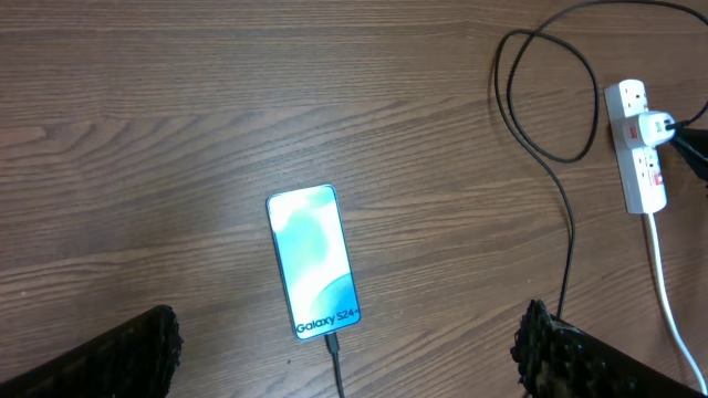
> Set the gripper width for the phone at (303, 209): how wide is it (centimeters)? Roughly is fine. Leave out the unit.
7
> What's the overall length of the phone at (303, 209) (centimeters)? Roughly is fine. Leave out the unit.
16
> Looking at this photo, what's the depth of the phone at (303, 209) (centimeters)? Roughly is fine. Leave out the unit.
39
